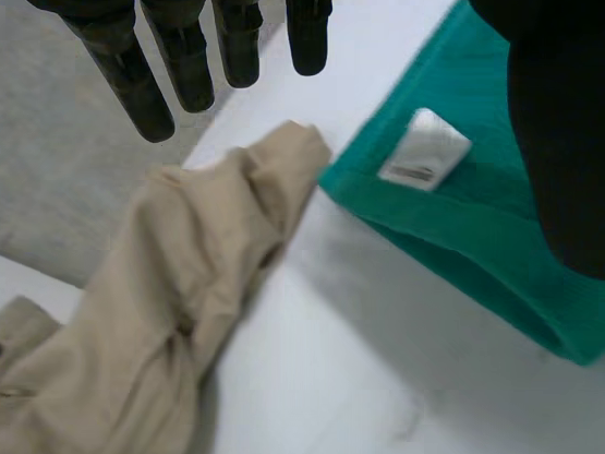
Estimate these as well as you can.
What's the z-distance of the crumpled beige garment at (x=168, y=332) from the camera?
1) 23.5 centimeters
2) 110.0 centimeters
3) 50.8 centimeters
1
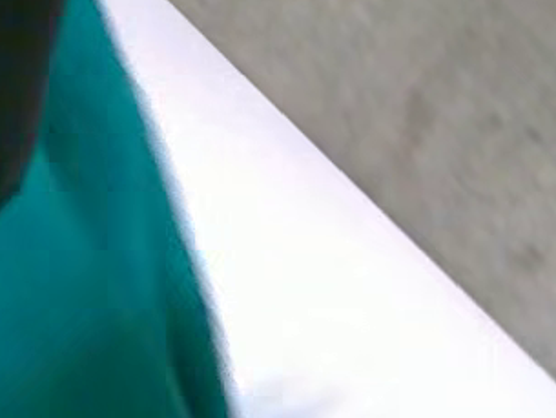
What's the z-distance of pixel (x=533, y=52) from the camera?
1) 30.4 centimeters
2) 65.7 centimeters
2
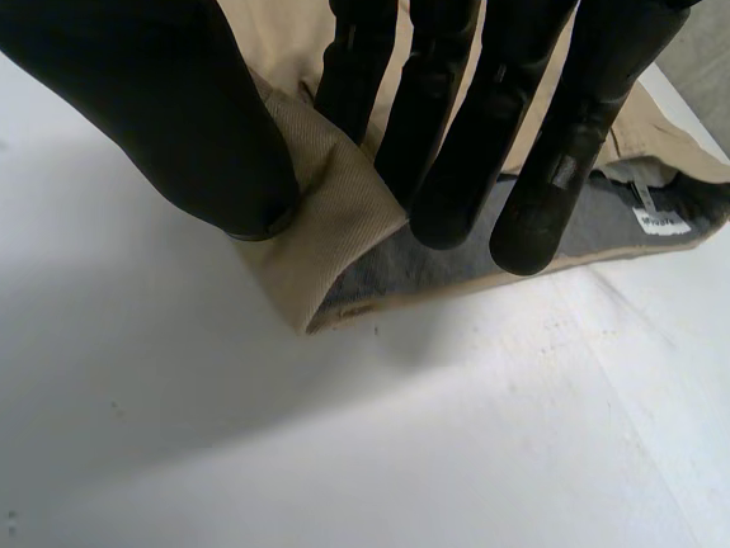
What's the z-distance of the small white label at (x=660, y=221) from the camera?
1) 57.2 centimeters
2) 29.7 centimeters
2
